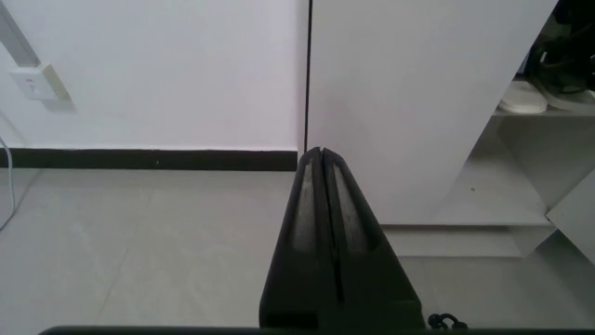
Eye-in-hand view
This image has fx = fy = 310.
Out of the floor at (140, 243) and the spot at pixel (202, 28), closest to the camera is the spot at pixel (202, 28).
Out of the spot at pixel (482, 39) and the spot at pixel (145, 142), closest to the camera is the spot at pixel (482, 39).
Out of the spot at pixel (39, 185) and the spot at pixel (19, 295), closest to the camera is the spot at pixel (19, 295).
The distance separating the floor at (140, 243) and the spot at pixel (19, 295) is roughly two hundred six millimetres.
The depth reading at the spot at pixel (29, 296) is five hundred twenty-eight millimetres.
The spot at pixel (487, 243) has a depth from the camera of five hundred seventy-nine millimetres.
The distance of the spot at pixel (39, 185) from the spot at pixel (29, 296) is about two hundred sixty-six millimetres.
